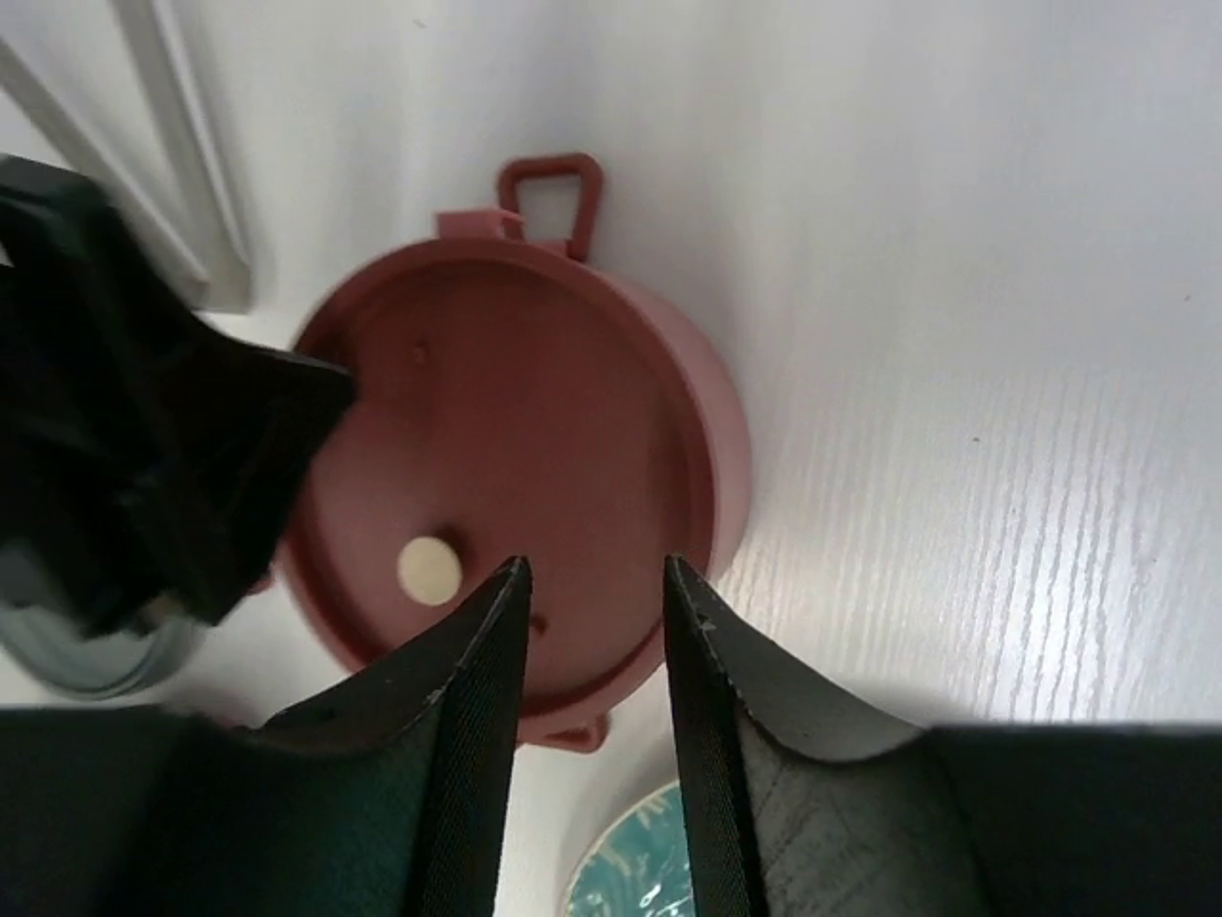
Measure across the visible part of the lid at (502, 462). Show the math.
True span ≈ 14.0 cm
Endpoints: (364, 268), (652, 673)
Apparent span = √((652 - 364)² + (673 - 268)²) = 497 px
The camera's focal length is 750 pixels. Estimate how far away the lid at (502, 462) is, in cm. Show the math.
Distance = focal length · true span / apparent span = 750 · 14.0 / 497 = 21.1 cm
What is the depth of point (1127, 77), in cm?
20.9
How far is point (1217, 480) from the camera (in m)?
0.213
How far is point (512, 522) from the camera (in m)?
0.217
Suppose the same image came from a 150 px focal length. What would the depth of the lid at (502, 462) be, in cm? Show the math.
Distance = focal length · true span / apparent span = 150 · 14.0 / 497 = 4.2 cm
